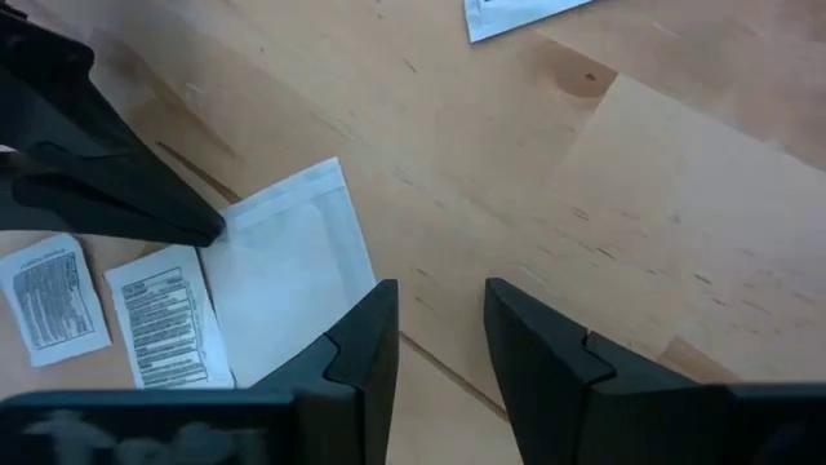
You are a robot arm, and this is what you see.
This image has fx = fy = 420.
Relative to my gripper, is the white wipe packet at pixel <44, 271> on the left or the right?
Answer:
Left
